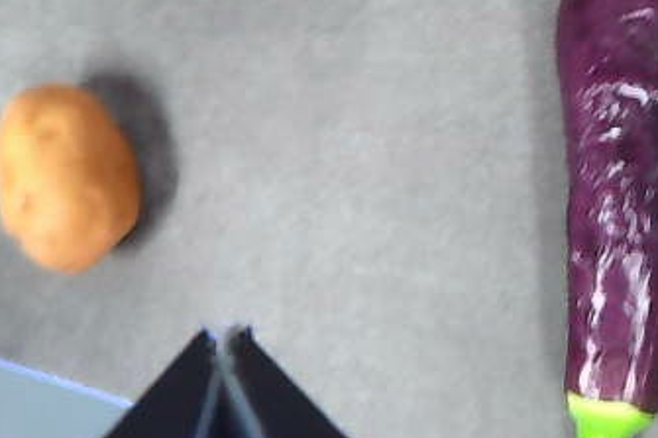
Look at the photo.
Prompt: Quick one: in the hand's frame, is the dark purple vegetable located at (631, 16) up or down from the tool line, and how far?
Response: up by 2.1 centimetres

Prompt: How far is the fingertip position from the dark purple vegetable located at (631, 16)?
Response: 19.5 centimetres

